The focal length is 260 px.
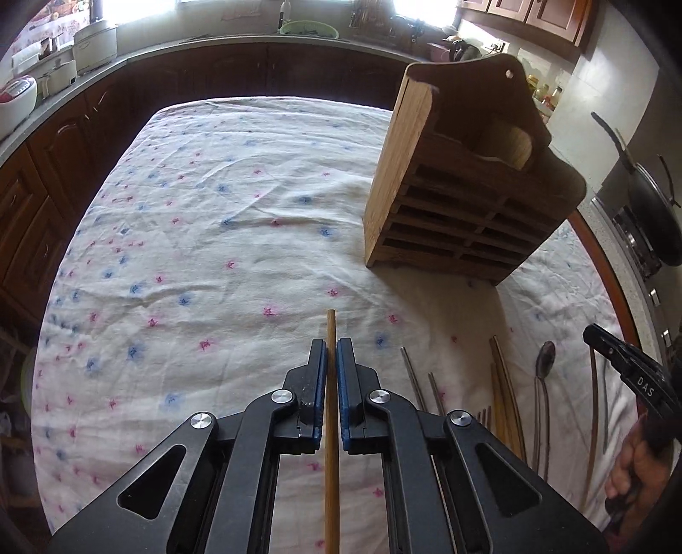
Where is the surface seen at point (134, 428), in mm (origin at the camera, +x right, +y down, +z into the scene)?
(-119, 91, 108)

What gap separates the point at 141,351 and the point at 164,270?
0.06 m

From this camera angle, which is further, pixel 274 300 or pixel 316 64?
pixel 316 64

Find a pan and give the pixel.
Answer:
[648,213]

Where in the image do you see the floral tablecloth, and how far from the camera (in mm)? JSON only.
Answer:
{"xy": [205, 239], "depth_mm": 191}

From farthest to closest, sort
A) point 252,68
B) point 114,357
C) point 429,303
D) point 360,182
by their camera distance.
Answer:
point 252,68 → point 360,182 → point 429,303 → point 114,357

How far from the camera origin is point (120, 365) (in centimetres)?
12.7

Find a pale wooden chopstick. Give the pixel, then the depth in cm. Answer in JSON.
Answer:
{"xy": [330, 426], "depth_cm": 10.6}

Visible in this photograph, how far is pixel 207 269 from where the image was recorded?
0.580ft

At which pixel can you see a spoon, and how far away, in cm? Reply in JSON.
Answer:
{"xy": [544, 362], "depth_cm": 17.1}

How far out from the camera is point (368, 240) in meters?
0.20

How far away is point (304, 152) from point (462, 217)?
0.20 m

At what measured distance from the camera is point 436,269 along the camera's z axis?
0.682 feet

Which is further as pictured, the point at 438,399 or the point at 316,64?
the point at 316,64

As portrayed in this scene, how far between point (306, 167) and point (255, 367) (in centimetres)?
20.6

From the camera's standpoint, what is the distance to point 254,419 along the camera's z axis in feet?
0.21

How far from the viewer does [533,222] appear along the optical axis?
148 mm

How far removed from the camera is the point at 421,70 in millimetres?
122

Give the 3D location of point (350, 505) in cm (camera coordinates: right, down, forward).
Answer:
(1.3, 13.0, 11.0)

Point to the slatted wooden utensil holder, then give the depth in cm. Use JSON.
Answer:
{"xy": [460, 200], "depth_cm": 14.5}

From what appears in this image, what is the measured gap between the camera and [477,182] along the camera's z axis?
129 millimetres

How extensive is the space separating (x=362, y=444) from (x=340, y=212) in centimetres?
19.8
